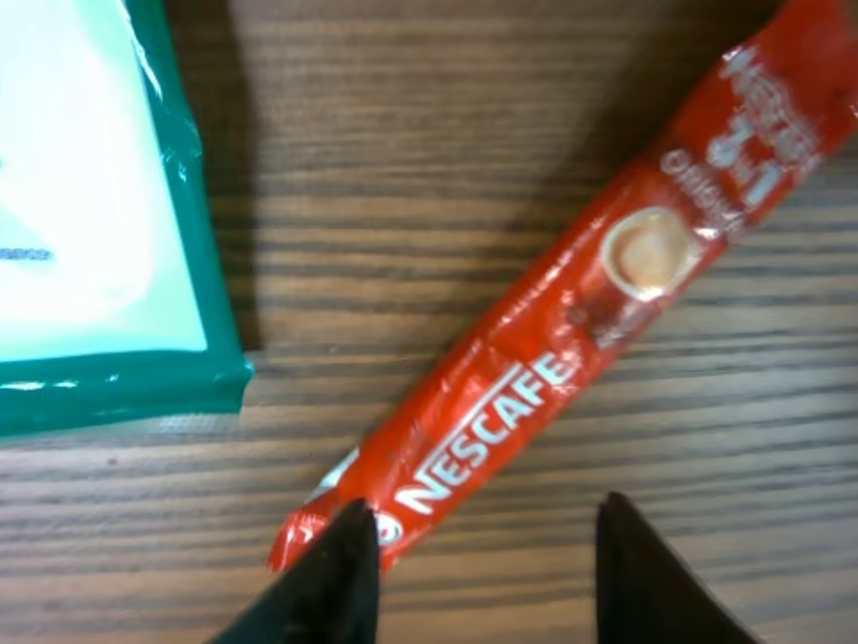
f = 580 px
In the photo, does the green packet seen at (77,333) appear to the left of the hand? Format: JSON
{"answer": true}
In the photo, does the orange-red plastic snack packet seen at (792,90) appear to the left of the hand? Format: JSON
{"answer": false}
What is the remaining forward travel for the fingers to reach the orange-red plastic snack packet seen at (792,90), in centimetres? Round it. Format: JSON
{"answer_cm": 3}
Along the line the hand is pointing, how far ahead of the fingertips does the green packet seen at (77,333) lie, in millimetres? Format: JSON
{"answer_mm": 16}
